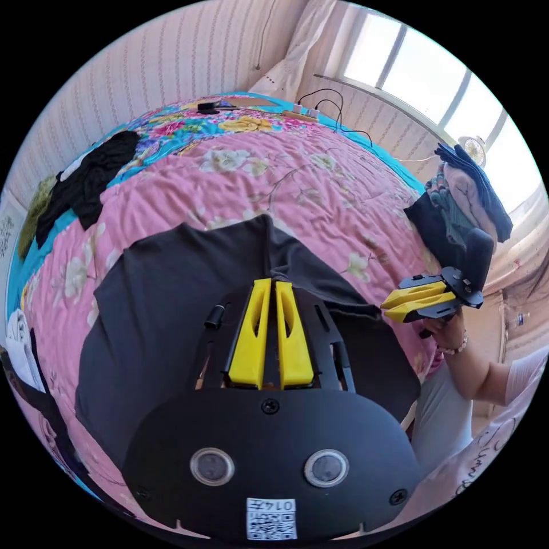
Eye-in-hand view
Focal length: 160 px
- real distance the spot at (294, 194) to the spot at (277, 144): 9 inches.
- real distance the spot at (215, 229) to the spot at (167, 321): 6 inches.
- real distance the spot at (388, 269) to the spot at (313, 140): 20 inches.
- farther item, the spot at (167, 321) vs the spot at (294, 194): The spot at (294, 194).
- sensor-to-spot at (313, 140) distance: 17 inches.
